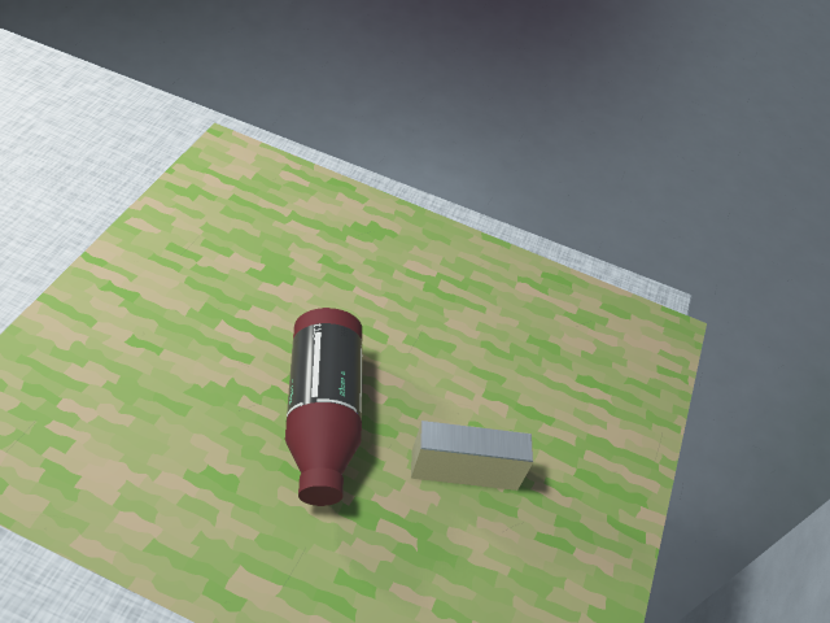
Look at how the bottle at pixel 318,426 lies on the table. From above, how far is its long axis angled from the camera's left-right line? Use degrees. 88
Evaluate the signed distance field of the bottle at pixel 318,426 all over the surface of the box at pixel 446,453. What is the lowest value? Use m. 0.04
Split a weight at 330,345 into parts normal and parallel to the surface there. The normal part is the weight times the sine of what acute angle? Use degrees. 89
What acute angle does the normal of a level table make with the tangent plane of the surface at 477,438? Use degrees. 90
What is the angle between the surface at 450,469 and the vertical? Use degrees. 0
